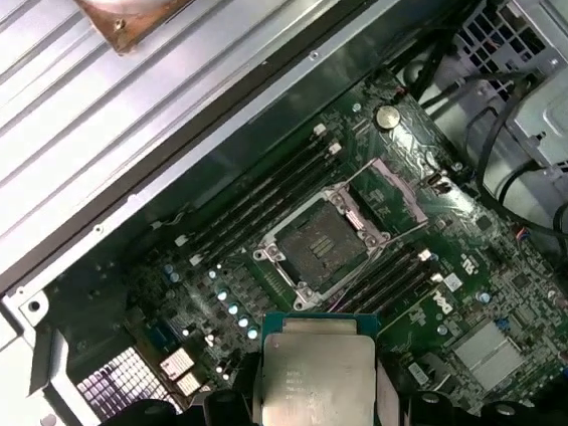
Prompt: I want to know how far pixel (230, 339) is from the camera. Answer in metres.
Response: 0.347

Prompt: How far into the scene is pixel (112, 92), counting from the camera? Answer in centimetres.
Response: 37.7

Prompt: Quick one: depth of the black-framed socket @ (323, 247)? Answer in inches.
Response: 13.5

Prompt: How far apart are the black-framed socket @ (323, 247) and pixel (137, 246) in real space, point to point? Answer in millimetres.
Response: 151

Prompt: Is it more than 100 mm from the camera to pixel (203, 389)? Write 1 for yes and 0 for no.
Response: 1

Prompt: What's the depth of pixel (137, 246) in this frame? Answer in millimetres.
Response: 315

